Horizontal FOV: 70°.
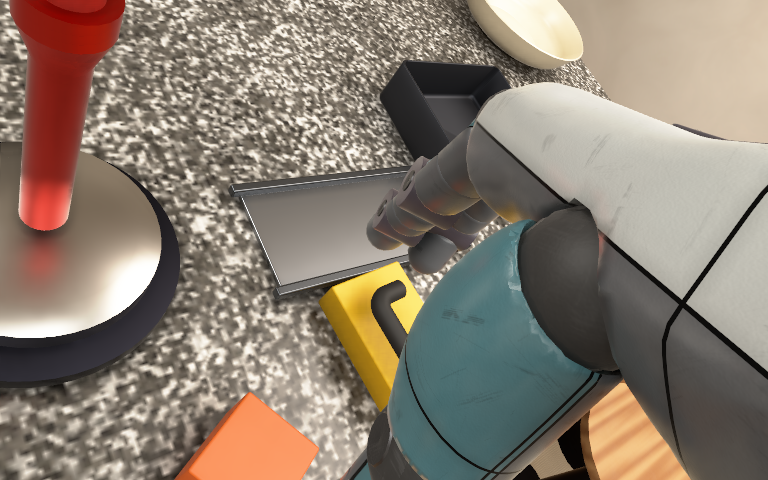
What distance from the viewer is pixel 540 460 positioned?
1.684 m

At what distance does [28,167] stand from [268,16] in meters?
0.426

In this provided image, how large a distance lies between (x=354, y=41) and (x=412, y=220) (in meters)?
0.555

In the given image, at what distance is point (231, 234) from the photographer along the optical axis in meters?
0.467

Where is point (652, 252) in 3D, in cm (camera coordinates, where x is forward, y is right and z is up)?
(8.1, 3.9, -0.2)

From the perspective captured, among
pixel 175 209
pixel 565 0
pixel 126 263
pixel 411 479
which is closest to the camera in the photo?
pixel 411 479

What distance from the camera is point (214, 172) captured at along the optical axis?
49.1cm

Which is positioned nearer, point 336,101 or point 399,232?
point 399,232

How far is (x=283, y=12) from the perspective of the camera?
26.20 inches

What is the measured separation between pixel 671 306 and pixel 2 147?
16.38 inches

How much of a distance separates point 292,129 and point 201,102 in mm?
92

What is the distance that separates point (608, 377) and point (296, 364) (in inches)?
14.31

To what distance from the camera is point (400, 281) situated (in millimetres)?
453

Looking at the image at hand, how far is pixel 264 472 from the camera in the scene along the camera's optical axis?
33.5 cm

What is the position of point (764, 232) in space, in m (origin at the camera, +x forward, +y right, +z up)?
(0.070, 0.048, 0.001)

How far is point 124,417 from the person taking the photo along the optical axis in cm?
35.5

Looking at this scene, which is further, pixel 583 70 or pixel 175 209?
pixel 583 70

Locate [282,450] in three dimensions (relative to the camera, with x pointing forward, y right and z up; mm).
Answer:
(347, -64, -132)

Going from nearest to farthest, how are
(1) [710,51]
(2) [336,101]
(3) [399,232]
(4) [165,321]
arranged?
(3) [399,232] → (4) [165,321] → (2) [336,101] → (1) [710,51]

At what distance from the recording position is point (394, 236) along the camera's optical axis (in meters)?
0.238

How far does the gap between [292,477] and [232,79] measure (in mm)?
394

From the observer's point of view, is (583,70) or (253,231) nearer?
(253,231)

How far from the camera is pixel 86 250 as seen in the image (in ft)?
1.156
